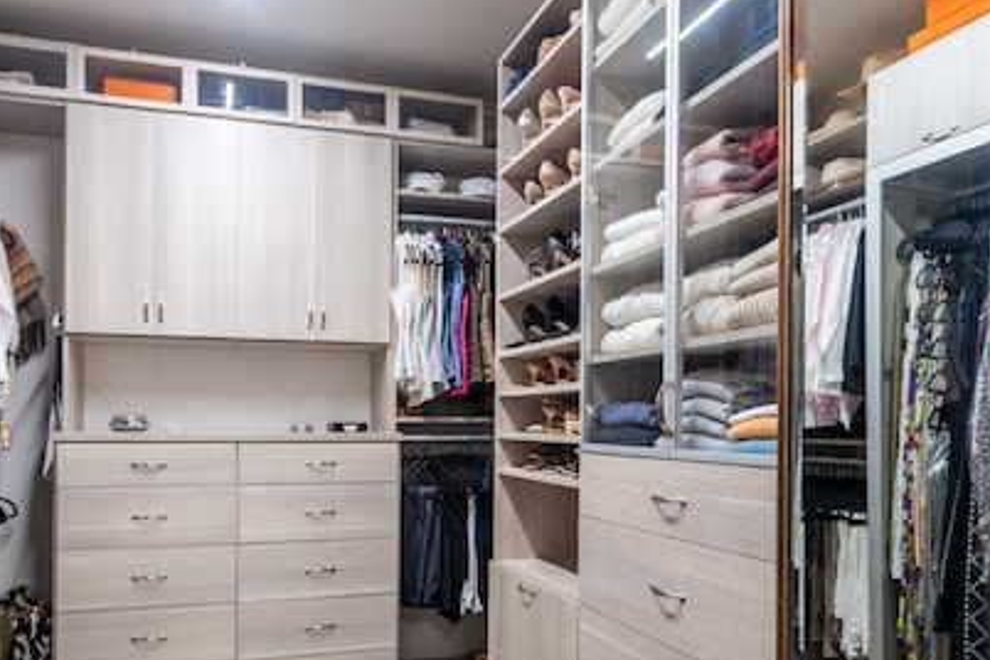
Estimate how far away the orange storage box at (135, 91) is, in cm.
276.6
